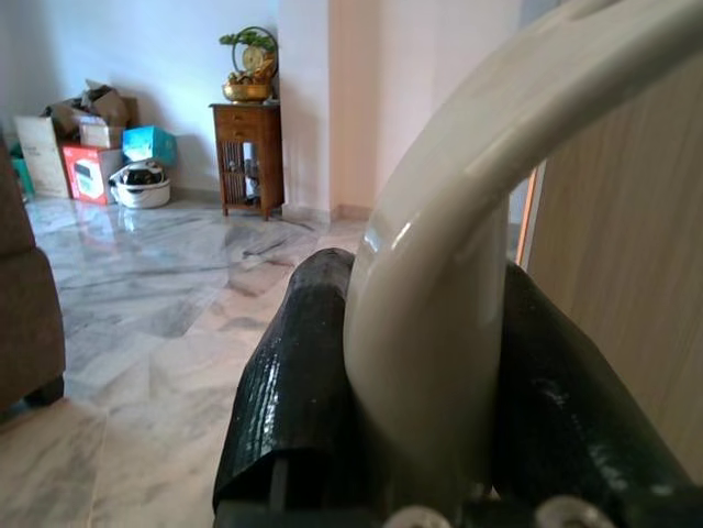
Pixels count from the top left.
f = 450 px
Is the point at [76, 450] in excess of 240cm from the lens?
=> no
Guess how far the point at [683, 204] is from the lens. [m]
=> Roughly 0.506m from the viewpoint.
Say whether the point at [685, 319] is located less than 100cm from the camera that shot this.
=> yes
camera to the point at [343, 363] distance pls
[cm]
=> Approximately 6.4cm.
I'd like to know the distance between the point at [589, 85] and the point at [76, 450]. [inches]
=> Around 49.7in.
